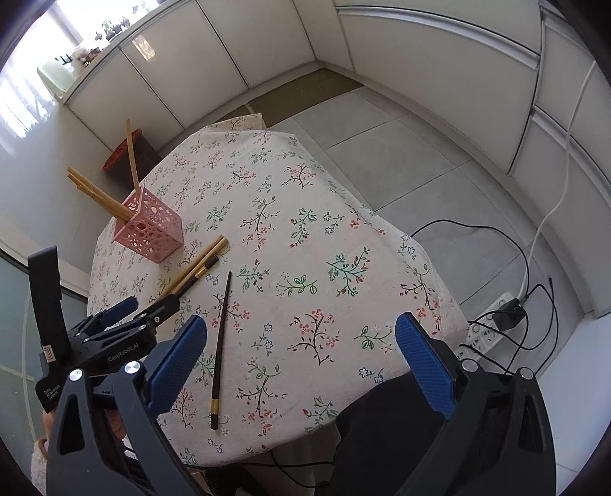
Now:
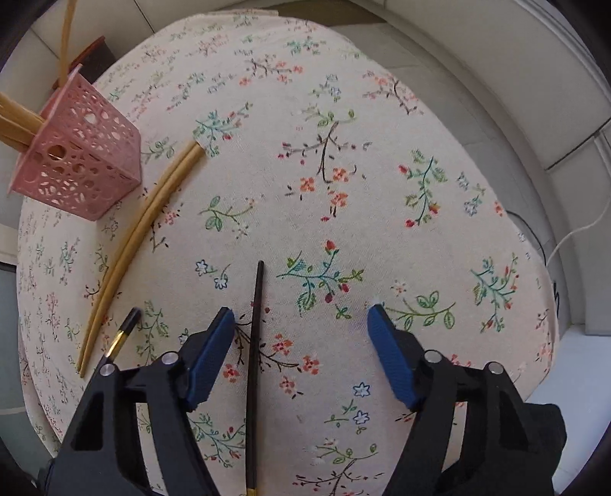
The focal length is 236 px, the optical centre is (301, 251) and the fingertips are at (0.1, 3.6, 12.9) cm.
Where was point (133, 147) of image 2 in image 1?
[178, 225]
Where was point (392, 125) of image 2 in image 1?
[293, 197]
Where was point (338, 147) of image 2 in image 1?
[265, 217]
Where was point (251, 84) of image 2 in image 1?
[232, 188]
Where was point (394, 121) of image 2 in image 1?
[295, 195]
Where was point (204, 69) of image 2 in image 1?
[211, 178]
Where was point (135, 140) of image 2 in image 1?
[178, 222]
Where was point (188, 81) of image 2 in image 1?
[203, 187]
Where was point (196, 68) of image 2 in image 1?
[207, 177]
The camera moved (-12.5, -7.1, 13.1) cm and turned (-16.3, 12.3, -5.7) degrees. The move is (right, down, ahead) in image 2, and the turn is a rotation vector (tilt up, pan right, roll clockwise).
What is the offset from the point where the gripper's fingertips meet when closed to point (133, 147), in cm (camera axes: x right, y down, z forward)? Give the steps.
In image 1: (178, 225)
Lens distortion: too large to triangulate
Depth by eye ~ 14.5 cm
Right of the camera ~ -14.0 cm
Down from the camera ~ -8.7 cm
Offset = (right, down, depth) - fingertips = (-14.0, -8.7, 14.5) - (0.1, 3.6, 12.9) = (-14.1, -12.3, 1.6) cm
Between the fingers? no
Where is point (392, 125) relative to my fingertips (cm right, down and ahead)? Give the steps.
In image 1: (293, 197)
Lens distortion: too large to triangulate
Depth by eye ~ 13.6 cm
Right of the camera ~ 6.3 cm
Down from the camera ~ -8.7 cm
Offset = (right, down, depth) - fingertips = (6.3, -8.7, 13.6) - (0.1, 3.6, 12.9) = (6.2, -12.3, 0.7) cm
Between the fingers? no
